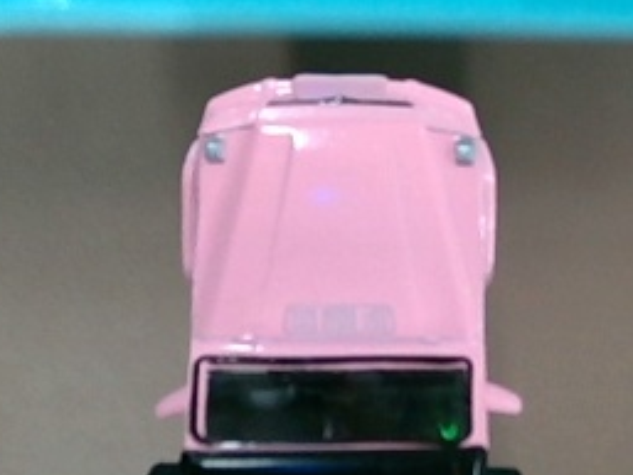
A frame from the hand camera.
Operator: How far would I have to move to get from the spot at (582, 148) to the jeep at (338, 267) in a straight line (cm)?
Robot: About 17.5 centimetres
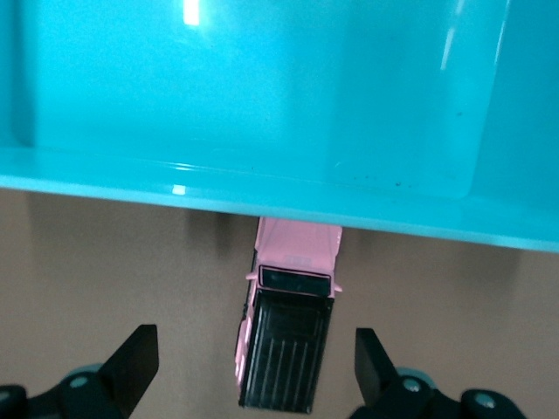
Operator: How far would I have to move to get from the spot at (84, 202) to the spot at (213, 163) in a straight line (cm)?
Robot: About 8.8 centimetres
